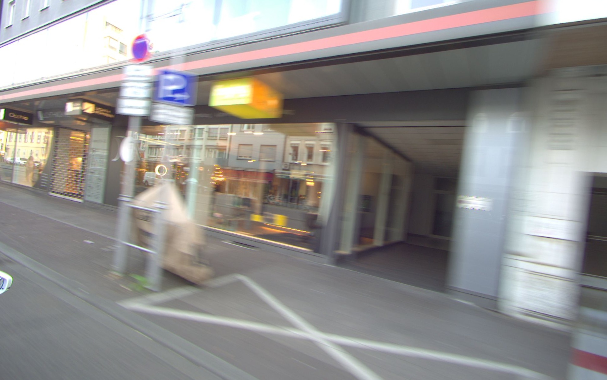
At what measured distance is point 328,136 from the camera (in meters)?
8.73

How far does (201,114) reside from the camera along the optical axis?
348 inches

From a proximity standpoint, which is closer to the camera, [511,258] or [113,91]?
[511,258]

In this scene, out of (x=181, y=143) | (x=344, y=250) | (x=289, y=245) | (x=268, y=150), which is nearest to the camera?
(x=344, y=250)

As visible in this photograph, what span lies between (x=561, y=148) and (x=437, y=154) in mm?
4828

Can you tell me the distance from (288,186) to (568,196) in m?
17.3

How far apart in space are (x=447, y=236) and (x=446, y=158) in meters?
6.33

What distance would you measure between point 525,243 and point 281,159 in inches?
501

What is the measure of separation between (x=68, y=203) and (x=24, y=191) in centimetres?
460

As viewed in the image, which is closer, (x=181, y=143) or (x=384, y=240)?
(x=384, y=240)

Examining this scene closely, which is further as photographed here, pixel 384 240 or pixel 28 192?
pixel 28 192

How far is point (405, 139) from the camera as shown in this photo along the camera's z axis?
7.92 meters

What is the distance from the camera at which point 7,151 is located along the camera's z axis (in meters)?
18.9

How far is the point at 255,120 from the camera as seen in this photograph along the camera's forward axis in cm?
776

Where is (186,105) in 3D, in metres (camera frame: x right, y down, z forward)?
(-1.58, -1.19, 4.15)

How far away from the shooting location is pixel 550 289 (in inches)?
179

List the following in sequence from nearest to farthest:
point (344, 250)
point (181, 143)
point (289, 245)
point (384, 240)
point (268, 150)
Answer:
point (344, 250) → point (289, 245) → point (384, 240) → point (268, 150) → point (181, 143)

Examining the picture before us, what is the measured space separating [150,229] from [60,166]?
13833 mm

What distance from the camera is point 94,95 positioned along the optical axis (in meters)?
9.24

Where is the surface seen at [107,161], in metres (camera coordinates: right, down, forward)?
(-7.20, -1.28, 11.36)

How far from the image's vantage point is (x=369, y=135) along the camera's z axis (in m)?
7.60

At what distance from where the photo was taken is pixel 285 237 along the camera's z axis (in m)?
9.29

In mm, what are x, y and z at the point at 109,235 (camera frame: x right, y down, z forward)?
(-4601, 825, 7344)
